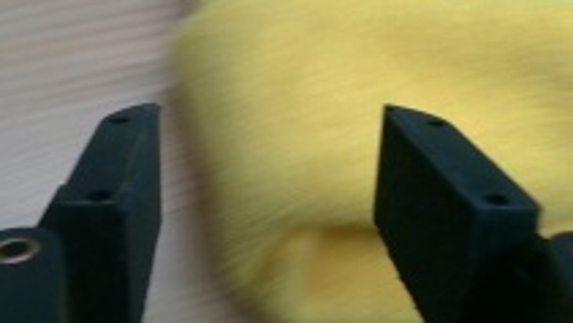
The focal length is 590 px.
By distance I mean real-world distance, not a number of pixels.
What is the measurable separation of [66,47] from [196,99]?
0.05 m

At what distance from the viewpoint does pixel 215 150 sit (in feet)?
0.53

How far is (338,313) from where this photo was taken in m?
0.16

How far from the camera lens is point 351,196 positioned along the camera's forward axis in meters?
0.14

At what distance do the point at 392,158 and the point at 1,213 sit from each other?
4.12 inches

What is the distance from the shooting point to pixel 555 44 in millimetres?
174

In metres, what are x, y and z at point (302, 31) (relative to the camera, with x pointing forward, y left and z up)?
(0.169, -0.004, 0.038)

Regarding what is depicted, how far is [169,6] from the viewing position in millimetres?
212

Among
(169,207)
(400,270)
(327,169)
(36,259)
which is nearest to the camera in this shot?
(36,259)

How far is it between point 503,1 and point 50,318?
160mm

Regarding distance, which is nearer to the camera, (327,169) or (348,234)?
(327,169)

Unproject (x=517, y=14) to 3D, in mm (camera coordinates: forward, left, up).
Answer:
(176, -66, 43)

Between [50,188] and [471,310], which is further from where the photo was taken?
[50,188]

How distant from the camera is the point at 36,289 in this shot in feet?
0.20

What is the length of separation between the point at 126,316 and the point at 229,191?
78mm

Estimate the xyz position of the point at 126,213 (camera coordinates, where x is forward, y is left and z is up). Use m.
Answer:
(0.073, 0.020, -0.006)

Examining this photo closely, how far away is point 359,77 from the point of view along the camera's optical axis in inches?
6.66

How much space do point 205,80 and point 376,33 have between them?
5.2 cm

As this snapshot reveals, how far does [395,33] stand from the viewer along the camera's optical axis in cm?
17.5

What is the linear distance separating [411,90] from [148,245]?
0.351 feet

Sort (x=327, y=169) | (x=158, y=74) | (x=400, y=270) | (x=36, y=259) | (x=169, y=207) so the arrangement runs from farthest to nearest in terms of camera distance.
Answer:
(x=158, y=74), (x=169, y=207), (x=327, y=169), (x=400, y=270), (x=36, y=259)

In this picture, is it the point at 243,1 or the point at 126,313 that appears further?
the point at 243,1

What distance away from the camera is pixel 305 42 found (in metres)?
0.17
